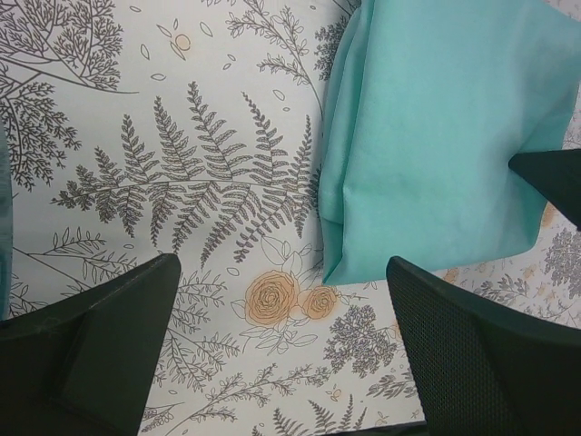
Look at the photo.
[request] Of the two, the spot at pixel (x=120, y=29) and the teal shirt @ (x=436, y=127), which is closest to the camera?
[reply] The spot at pixel (x=120, y=29).
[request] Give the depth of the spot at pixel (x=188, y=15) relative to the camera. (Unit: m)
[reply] ~0.174 m.
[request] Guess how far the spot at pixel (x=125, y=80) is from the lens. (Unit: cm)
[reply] ~16.8 cm.
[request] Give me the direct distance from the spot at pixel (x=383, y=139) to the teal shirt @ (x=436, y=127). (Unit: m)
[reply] ~0.051 m.
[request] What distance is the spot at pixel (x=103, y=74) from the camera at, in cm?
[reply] ~16.3 cm.
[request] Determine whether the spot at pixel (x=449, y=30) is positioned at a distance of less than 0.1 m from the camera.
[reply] No.
